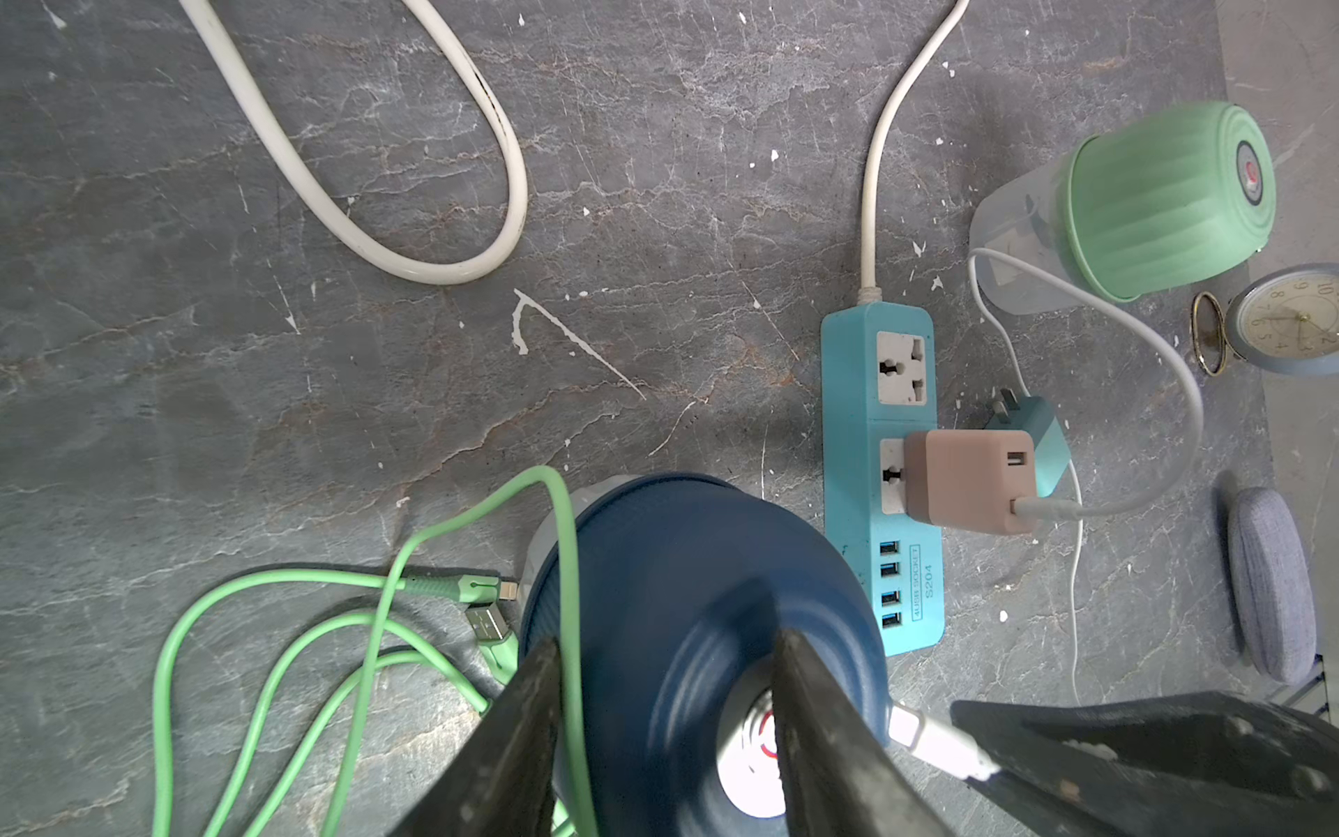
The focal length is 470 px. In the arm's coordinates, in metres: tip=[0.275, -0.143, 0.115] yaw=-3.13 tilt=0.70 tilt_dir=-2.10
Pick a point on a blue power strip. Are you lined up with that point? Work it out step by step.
Blue power strip: at (881, 335)
Where the gripper would land if lowered straight down: (668, 664)
Error right in the picture: about 0.142 m
Error up in the picture: about 0.094 m
Picture right, in the arm's axes = (cos(yaw), sin(yaw)) = (cos(-3.13), sin(-3.13)) = (-1.000, -0.012)
Picture up, in the arm's axes = (-sin(yaw), cos(yaw)) = (0.012, -1.000)
Move = error right * picture right + error up * picture up = 0.142 * (-1.000, -0.012) + 0.094 * (0.012, -1.000) = (-0.141, -0.096) m
Goal = tip + move = (0.275, -0.143) + (-0.141, -0.096) = (0.134, -0.239) m
Distance to move = sqrt((-0.141)^2 + (-0.096)^2) = 0.171 m
Lined up (within 0.02 m)? 0.171 >= 0.02, so no
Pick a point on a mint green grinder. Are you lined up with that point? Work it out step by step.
Mint green grinder: at (1151, 207)
Where the gripper would land if lowered straight down: (668, 664)
Error right in the picture: about 0.258 m
Error up in the picture: about 0.151 m
Picture right, in the arm's axes = (cos(yaw), sin(yaw)) = (cos(-3.13), sin(-3.13)) = (-1.000, -0.012)
Picture up, in the arm's axes = (-sin(yaw), cos(yaw)) = (0.012, -1.000)
Move = error right * picture right + error up * picture up = 0.258 * (-1.000, -0.012) + 0.151 * (0.012, -1.000) = (-0.256, -0.154) m
Goal = tip + move = (0.275, -0.143) + (-0.256, -0.154) = (0.019, -0.297) m
Distance to move = sqrt((-0.256)^2 + (-0.154)^2) = 0.299 m
Lined up (within 0.02 m)? 0.299 >= 0.02, so no
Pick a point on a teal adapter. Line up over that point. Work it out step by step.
Teal adapter: at (1029, 413)
Where the gripper would land if lowered straight down: (668, 664)
Error right in the picture: about 0.274 m
Error up in the picture: about 0.065 m
Picture right, in the arm's axes = (cos(yaw), sin(yaw)) = (cos(-3.13), sin(-3.13)) = (-1.000, -0.012)
Picture up, in the arm's axes = (-sin(yaw), cos(yaw)) = (0.012, -1.000)
Move = error right * picture right + error up * picture up = 0.274 * (-1.000, -0.012) + 0.065 * (0.012, -1.000) = (-0.273, -0.068) m
Goal = tip + move = (0.275, -0.143) + (-0.273, -0.068) = (0.002, -0.211) m
Distance to move = sqrt((-0.273)^2 + (-0.068)^2) = 0.281 m
Lined up before moving (within 0.02 m)? 0.281 >= 0.02, so no
